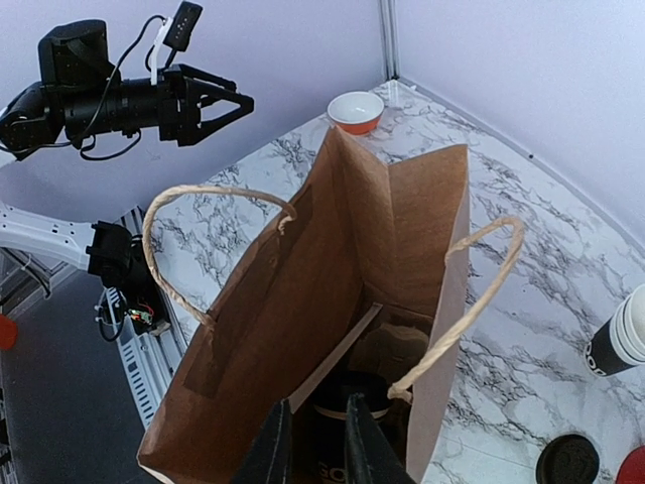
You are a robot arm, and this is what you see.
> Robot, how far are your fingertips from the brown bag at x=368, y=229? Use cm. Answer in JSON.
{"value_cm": 21.8}
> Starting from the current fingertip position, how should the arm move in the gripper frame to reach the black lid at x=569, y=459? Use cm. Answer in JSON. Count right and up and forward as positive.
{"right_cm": 31.2, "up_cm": -27.9, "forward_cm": 7.5}
